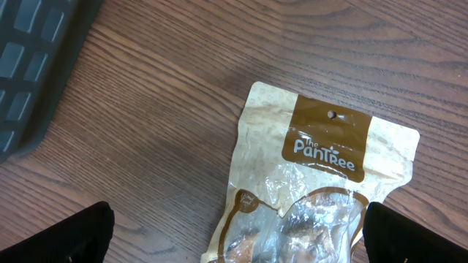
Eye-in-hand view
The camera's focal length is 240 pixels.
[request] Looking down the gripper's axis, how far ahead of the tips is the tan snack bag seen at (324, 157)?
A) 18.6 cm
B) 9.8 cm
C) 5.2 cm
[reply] B
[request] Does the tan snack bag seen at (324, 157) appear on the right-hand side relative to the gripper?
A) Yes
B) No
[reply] A
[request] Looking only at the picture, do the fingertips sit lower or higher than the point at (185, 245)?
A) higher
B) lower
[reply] A
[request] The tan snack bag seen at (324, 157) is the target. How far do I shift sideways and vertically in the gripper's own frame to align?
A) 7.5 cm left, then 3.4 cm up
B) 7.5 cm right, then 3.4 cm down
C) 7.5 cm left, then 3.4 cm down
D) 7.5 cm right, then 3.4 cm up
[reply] B
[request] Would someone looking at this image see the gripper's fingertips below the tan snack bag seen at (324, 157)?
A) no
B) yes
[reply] B
